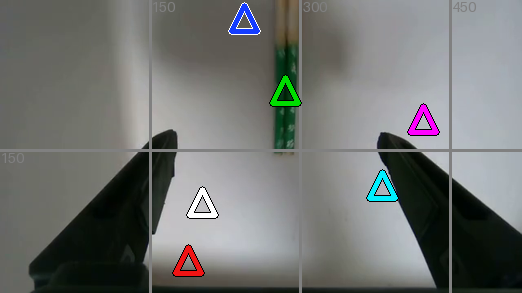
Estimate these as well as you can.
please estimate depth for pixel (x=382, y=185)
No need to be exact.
Roughly 8 inches

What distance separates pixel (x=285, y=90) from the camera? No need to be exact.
Roughly 7 inches

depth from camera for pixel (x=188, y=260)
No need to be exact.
Roughly 10 inches

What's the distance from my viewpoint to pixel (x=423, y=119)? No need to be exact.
Roughly 7 inches

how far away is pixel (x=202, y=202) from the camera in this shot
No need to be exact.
Roughly 9 inches

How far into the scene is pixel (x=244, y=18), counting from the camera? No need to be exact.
Roughly 7 inches

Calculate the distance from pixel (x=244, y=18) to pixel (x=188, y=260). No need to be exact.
Roughly 8 inches

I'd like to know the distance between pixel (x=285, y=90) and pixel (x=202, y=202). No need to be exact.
Roughly 5 inches

